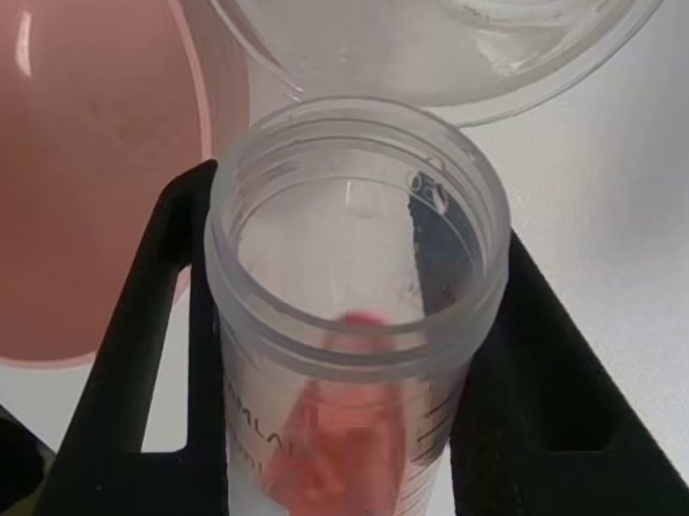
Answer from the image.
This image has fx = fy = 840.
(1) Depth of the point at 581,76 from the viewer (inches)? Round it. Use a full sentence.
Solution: Seen from the camera, the point at 581,76 lies at a depth of 9 in.
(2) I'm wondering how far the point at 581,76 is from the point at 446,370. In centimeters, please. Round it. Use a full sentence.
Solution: distance from the point at 446,370 to the point at 581,76 is roughly 16 cm
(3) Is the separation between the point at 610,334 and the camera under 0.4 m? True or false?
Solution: True
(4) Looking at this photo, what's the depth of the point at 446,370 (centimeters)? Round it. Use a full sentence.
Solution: The z-distance from the camera to the point at 446,370 is 9 cm.
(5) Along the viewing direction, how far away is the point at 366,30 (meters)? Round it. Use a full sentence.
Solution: The depth of the point at 366,30 is 0.24 m.
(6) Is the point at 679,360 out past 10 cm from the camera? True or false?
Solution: True
